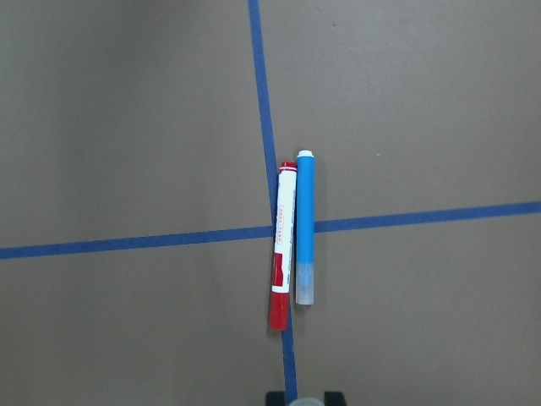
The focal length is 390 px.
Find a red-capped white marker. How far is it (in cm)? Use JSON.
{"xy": [279, 309], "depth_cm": 33.2}
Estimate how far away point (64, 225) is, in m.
0.36
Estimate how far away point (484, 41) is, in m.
0.36
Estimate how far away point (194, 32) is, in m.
0.37
